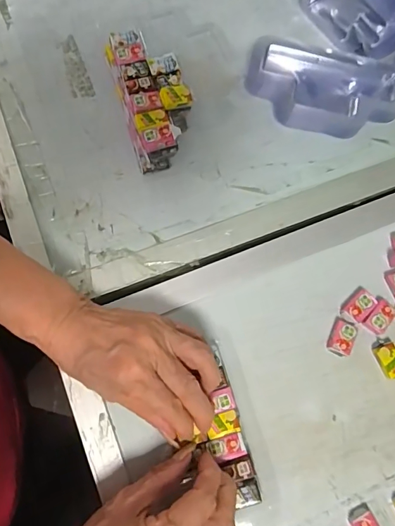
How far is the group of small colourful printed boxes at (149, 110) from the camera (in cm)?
37.5
